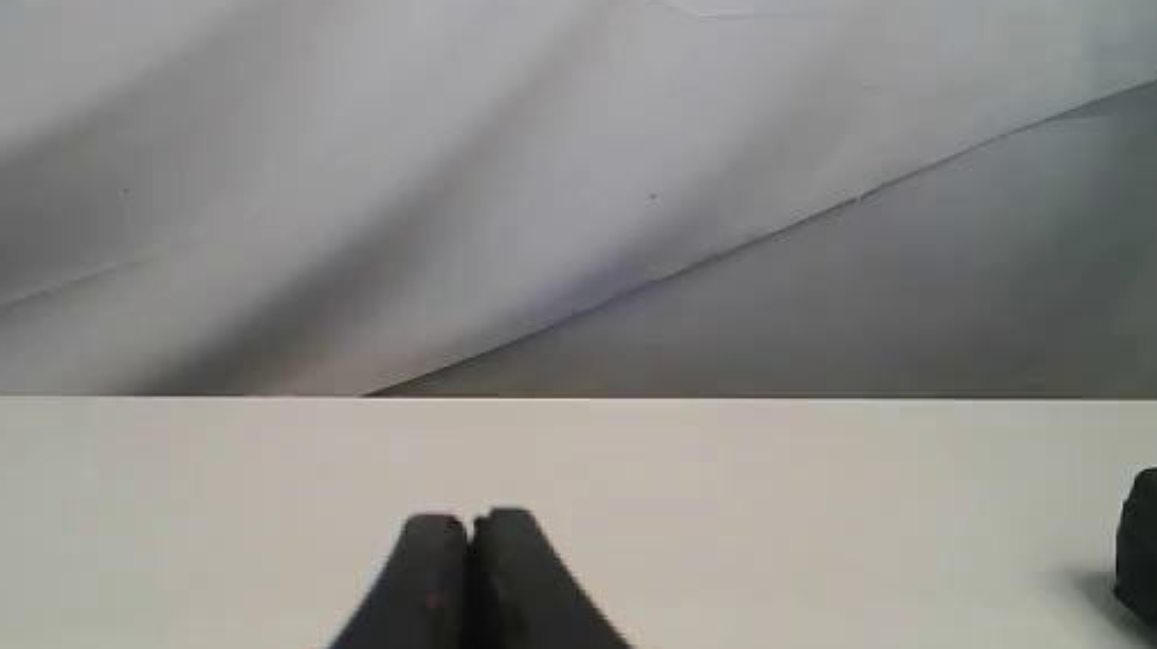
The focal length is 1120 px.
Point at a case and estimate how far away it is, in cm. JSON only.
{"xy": [1155, 545], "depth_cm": 45.6}
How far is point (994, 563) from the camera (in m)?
0.54
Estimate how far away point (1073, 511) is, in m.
0.59
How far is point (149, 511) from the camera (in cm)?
58.4
